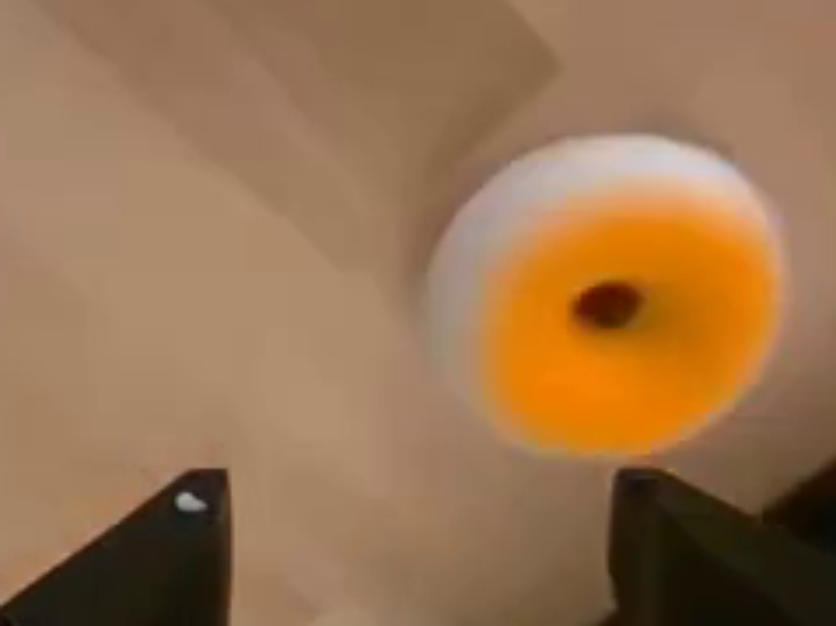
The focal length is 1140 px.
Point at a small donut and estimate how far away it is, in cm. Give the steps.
Location: (610, 260)
Endpoints: (428, 295), (778, 295)
Apparent size = 778 - 428 = 350 px
True size: about 4.8 cm
Distance = focal length * true size / apparent size = 1140 * 4.8 / 350 = 15.6 cm
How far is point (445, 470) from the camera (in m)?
0.177
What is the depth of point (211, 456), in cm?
17.5
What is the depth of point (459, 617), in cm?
19.1
